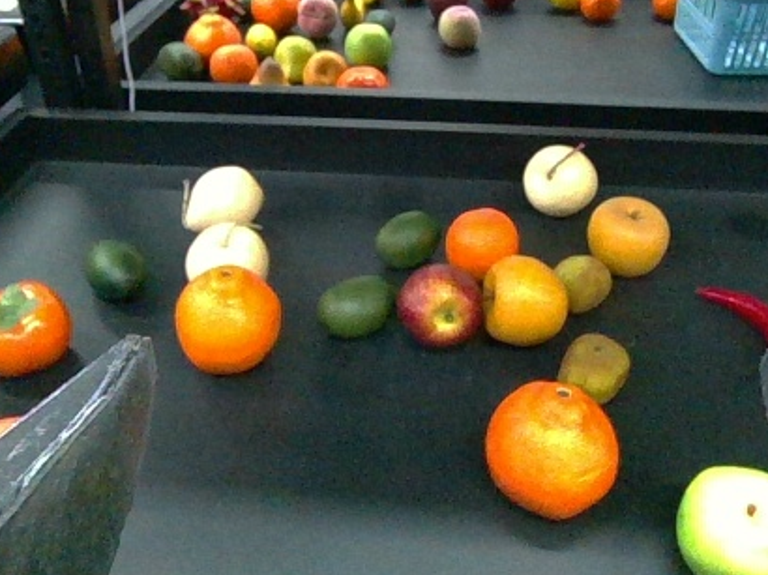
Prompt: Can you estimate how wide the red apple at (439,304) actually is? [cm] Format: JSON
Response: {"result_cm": 7.9}

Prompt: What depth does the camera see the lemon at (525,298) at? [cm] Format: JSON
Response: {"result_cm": 70.7}

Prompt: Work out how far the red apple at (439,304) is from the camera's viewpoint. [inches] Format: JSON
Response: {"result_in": 27.9}

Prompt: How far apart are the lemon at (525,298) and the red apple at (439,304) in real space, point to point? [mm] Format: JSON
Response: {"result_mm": 82}

